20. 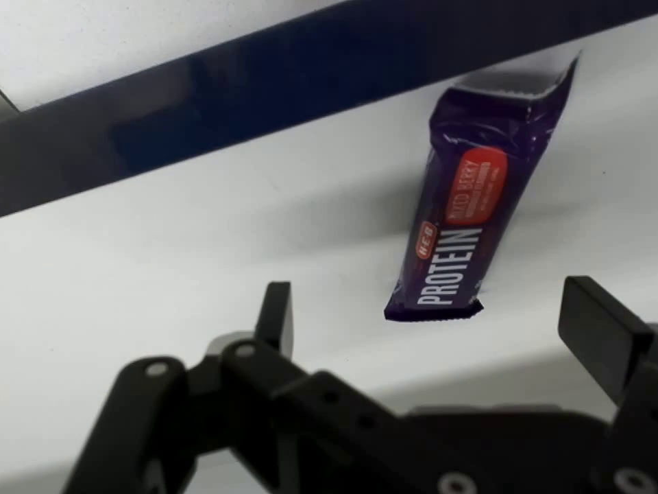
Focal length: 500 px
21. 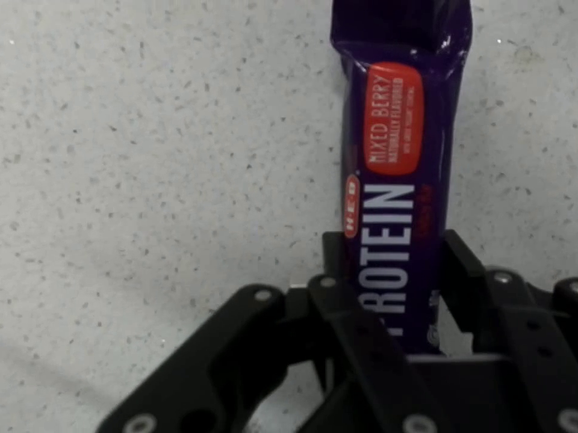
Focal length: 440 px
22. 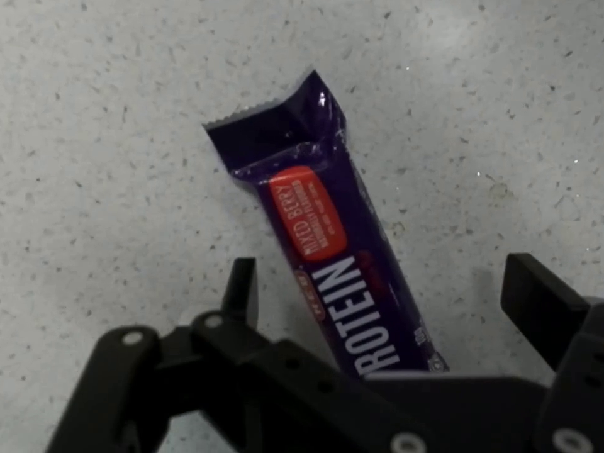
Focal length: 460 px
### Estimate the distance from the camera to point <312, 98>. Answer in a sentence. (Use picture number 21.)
The distance from the camera to point <312, 98> comes out to 7.0 inches.

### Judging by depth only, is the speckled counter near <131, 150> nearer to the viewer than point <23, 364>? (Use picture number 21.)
yep

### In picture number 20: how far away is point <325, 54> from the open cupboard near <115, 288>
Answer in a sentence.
The real-world distance between the open cupboard near <115, 288> and point <325, 54> is approximately 5.4 inches.

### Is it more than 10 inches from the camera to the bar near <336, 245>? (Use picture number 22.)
nope

